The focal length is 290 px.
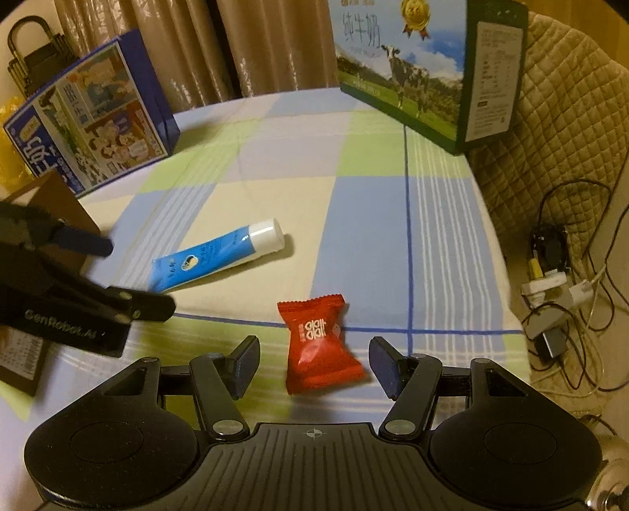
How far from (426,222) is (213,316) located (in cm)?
20.3

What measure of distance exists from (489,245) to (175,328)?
0.928 feet

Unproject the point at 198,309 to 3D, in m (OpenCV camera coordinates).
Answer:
(-0.098, 0.033, 0.235)

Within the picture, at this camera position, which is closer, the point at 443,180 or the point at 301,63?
the point at 443,180

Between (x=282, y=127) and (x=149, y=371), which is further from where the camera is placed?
(x=282, y=127)

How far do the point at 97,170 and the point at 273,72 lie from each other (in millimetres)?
1195

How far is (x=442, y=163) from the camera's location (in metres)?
0.30

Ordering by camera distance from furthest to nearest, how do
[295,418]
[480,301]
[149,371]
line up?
1. [480,301]
2. [295,418]
3. [149,371]

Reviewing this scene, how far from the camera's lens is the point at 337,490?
0.04 metres

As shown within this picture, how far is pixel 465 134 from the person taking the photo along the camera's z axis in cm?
28.2

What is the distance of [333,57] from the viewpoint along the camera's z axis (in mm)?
1109

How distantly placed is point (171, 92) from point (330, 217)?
1.68m

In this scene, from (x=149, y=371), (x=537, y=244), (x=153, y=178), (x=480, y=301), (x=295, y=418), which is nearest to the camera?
(x=149, y=371)

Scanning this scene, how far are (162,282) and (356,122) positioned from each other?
0.33m

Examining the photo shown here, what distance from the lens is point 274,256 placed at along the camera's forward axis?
10.07 inches

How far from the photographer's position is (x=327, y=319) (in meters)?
0.19

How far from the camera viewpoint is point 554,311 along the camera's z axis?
385 millimetres

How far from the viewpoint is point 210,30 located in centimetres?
100.1

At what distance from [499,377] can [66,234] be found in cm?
26.7

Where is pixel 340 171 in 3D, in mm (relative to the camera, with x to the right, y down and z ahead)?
(29, -111, 313)

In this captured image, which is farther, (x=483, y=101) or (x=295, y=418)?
(x=483, y=101)

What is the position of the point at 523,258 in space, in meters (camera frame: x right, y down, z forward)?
(0.481, -0.029, 0.549)

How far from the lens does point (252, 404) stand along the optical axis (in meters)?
0.18
